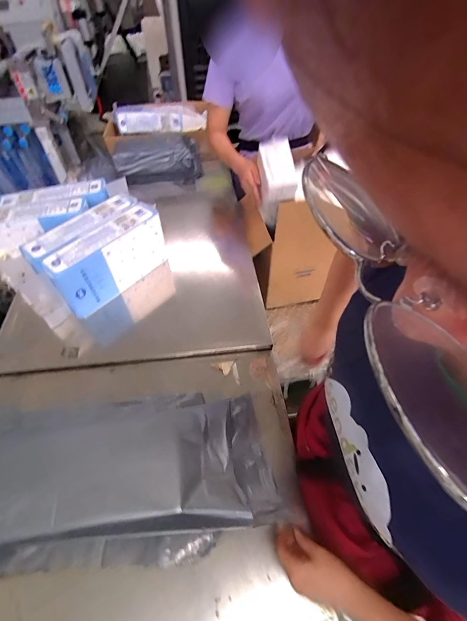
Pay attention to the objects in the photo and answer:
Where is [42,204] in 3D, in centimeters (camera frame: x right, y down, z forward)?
(-54.7, -29.9, 83.5)

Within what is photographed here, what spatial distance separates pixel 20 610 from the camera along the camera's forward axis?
0.393 metres

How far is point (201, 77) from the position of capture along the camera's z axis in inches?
69.52

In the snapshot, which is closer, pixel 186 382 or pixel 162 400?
pixel 162 400

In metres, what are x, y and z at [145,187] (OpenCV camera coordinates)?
(-0.359, -0.493, 1.216)

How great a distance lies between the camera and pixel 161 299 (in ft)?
3.279

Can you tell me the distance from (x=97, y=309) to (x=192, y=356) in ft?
0.985

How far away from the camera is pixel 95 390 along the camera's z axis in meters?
0.625

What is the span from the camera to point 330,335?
65.6cm

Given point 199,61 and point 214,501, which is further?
point 199,61

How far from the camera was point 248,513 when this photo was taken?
427mm

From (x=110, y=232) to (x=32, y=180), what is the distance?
1102mm

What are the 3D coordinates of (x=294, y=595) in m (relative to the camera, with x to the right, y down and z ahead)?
(0.093, 0.445, 0.435)

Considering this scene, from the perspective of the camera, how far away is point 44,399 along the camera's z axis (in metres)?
0.597

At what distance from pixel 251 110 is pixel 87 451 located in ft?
3.462

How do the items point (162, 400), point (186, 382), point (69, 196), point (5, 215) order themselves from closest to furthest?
point (162, 400) < point (186, 382) < point (5, 215) < point (69, 196)

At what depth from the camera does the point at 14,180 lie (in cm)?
144.7

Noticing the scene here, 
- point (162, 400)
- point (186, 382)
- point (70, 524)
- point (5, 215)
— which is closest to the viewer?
point (70, 524)

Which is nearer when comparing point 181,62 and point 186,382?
point 186,382

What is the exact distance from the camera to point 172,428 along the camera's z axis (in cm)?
48.5

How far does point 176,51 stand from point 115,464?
2169 millimetres

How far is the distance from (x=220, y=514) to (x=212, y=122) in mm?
1162

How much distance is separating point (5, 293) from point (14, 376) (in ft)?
1.021
